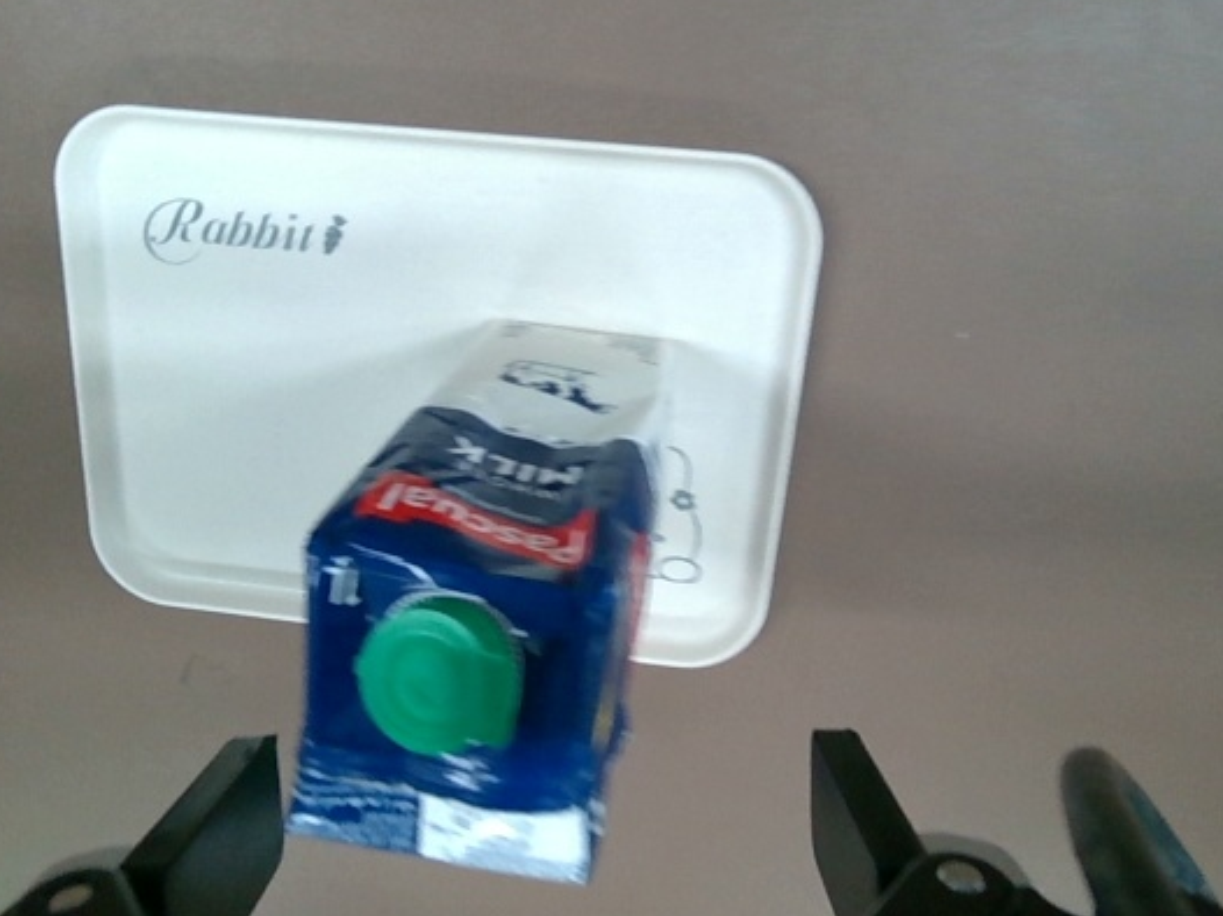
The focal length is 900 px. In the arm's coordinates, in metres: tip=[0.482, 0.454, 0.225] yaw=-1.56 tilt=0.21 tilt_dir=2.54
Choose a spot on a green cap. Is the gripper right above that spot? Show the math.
Green cap: pixel (442, 661)
Spot straight below the gripper: (566, 675)
Offset right in the image: about -0.024 m
Offset up in the image: about 0.006 m
Image right, in the arm's axes = (cos(yaw), sin(yaw)) = (cos(-1.56), sin(-1.56)) = (0.011, -1.000)
Image up, in the arm's axes = (-sin(yaw), cos(yaw)) = (1.000, 0.011)
Move = offset right * image right + offset up * image up = -0.024 * (0.011, -1.000) + 0.006 * (1.000, 0.011) = (0.006, 0.024) m
Target = tip + move = (0.482, 0.454) + (0.006, 0.024) = (0.488, 0.478) m
Distance to move = sqrt(0.006^2 + 0.024^2) = 0.025 m
Lined up (within 0.02 m)? 0.025 >= 0.02, so no
